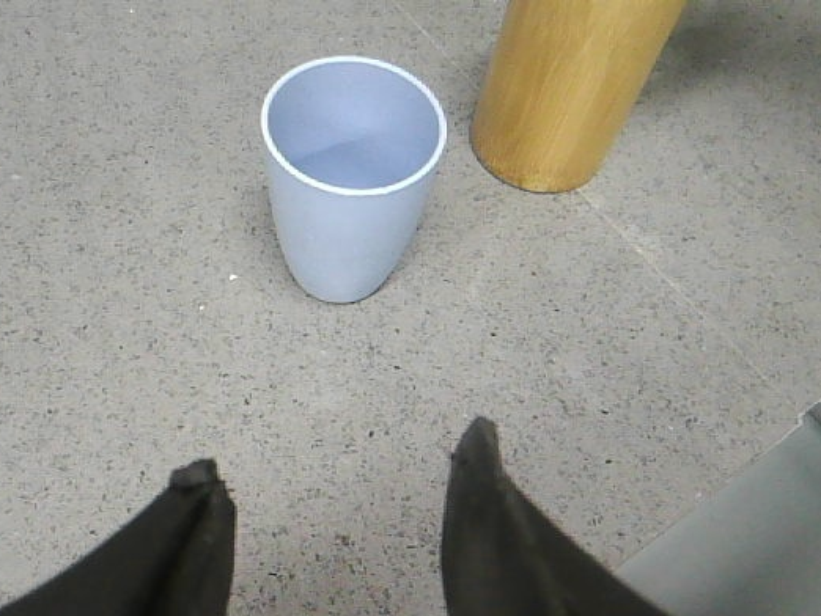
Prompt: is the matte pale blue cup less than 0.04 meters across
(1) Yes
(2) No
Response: (2)

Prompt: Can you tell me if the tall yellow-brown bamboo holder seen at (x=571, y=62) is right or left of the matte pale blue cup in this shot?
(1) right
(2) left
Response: (1)

